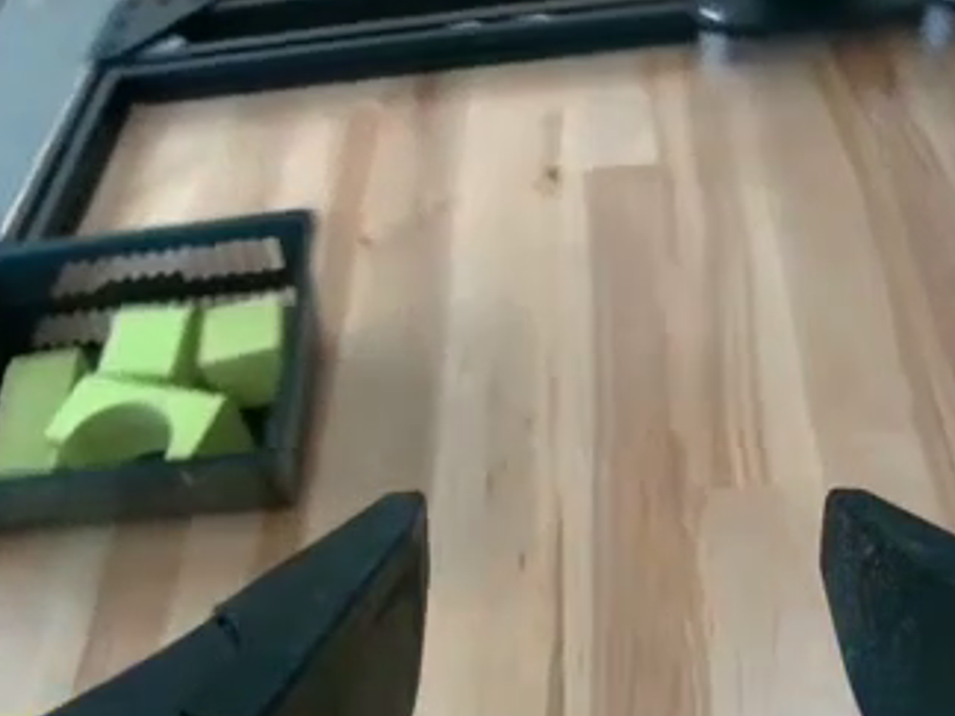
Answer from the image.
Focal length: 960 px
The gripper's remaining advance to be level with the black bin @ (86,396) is 221 mm.
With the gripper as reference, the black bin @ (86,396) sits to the left.
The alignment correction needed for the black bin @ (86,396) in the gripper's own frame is 178 mm to the left and 69 mm down.
